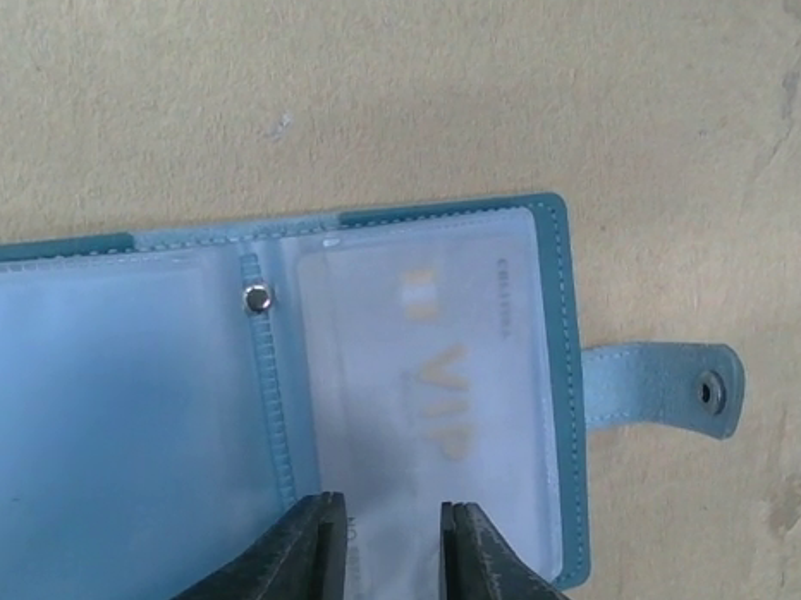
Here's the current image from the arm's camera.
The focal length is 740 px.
The lateral move that lines the hand up with the pale VIP credit card @ 421,293 is 6 mm right.
The forward offset of the pale VIP credit card @ 421,293 from the gripper's fingertips along the gripper's axis is 48 mm.
